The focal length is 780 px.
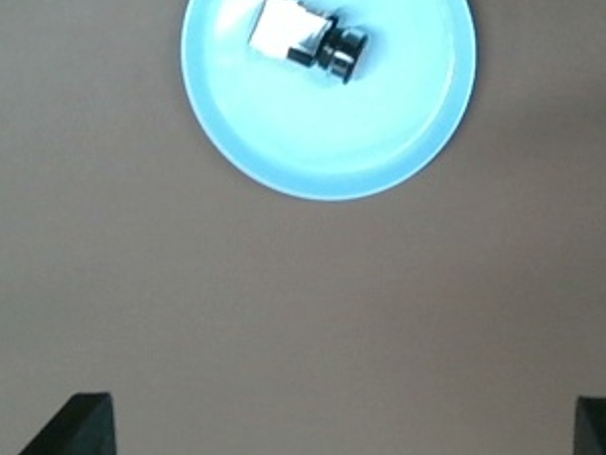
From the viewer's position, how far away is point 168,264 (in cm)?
56.3

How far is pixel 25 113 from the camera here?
54.3cm

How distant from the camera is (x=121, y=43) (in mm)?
519

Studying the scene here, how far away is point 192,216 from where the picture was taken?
0.550m

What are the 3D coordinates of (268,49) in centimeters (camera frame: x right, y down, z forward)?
(-2.1, -11.4, 49.4)

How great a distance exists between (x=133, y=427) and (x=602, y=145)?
39.3 cm

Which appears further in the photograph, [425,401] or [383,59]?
[425,401]

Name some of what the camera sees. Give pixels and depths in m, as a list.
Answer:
- round light-blue plate (415,113): 0.499 m
- tiny black orange-capped switch (315,41): 0.483 m

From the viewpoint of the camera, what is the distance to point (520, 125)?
50.0 cm

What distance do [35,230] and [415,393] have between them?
0.291 meters

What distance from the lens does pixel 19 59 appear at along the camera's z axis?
0.532 metres

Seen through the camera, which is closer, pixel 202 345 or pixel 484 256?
pixel 484 256

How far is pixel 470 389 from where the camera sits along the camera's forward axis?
563mm

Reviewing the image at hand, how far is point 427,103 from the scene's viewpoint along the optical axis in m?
0.496

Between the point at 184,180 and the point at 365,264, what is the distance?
13.6cm

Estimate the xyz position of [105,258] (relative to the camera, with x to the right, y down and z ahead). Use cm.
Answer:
(-13.6, 2.0, 56.8)

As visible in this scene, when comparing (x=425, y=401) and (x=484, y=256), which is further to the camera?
(x=425, y=401)

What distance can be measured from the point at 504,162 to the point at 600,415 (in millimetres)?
387
